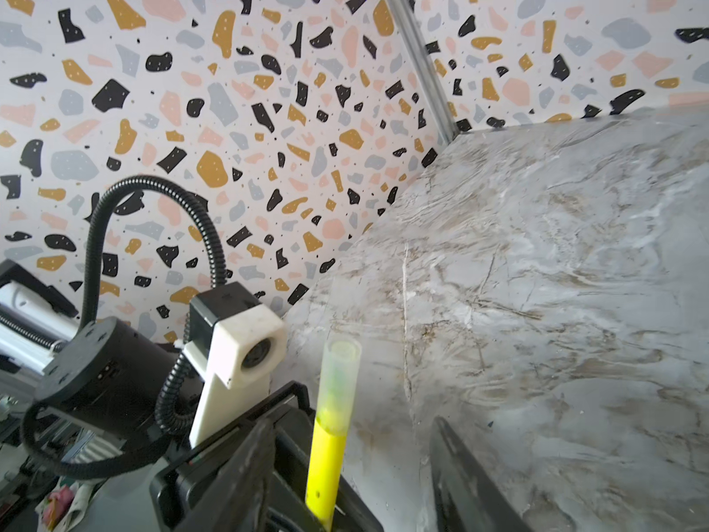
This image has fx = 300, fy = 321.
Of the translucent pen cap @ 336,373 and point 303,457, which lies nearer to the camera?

The translucent pen cap @ 336,373.

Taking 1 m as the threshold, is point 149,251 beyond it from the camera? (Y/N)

N.

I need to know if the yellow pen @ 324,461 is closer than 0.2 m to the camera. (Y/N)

Y.

